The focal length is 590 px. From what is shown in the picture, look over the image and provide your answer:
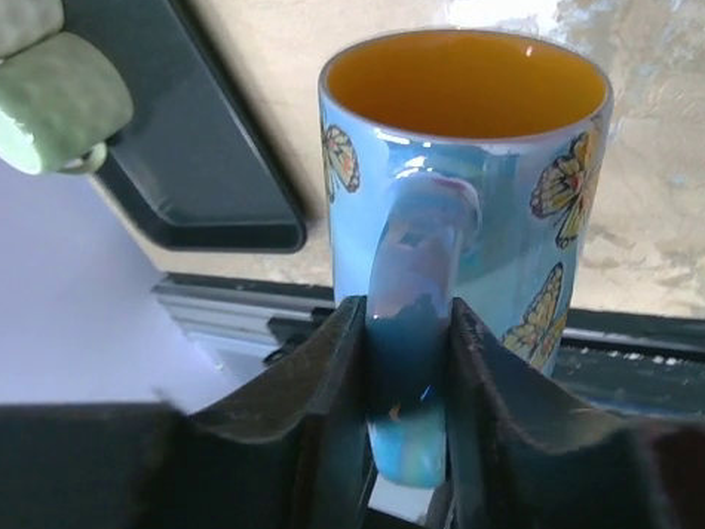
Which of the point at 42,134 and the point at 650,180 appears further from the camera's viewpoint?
the point at 42,134

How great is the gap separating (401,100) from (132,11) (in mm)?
325

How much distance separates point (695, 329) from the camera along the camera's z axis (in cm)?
36.0

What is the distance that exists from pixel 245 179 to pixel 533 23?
286mm

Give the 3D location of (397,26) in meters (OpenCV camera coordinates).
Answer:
(0.025, -0.134, 0.322)

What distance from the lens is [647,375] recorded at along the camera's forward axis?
408 mm

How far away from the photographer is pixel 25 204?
0.639m

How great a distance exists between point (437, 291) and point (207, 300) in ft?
2.030

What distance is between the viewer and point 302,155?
1.450ft

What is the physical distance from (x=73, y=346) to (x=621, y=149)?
622mm

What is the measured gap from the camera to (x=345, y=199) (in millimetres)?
160

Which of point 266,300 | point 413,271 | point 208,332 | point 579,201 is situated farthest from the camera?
point 208,332

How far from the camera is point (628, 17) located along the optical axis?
0.253 m

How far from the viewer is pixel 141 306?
0.752 metres

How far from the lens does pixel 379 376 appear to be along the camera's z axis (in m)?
0.129

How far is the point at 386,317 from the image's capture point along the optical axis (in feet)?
0.397

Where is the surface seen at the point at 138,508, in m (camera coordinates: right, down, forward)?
(-0.013, 0.015, 0.037)

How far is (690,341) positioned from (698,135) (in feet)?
0.516

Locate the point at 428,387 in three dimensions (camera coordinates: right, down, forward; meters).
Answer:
(0.017, 0.027, 0.128)

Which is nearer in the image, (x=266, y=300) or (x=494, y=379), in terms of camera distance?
(x=494, y=379)

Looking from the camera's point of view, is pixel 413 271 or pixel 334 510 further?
pixel 413 271

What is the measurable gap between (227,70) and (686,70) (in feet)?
0.974

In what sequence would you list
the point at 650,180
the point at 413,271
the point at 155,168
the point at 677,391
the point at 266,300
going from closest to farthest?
the point at 413,271, the point at 650,180, the point at 677,391, the point at 155,168, the point at 266,300
